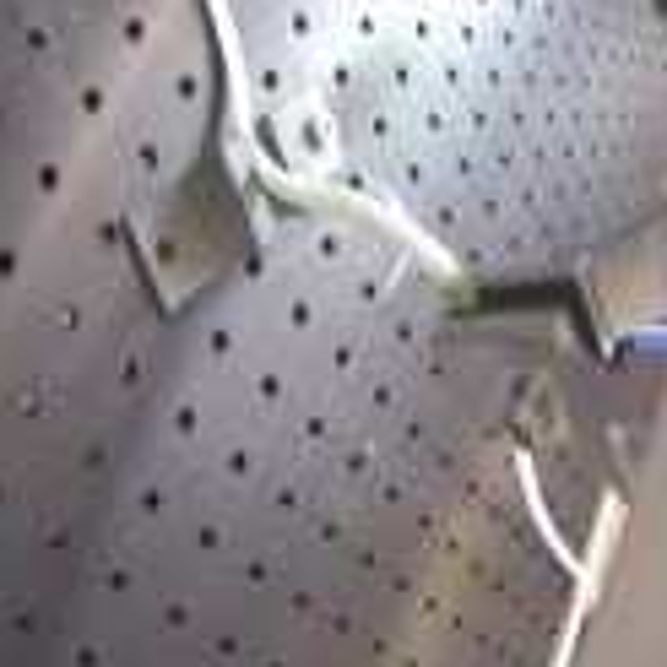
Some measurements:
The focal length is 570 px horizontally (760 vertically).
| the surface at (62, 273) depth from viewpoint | 170 mm. |
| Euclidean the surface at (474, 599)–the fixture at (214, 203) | 210 mm. |
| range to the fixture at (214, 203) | 190 mm. |
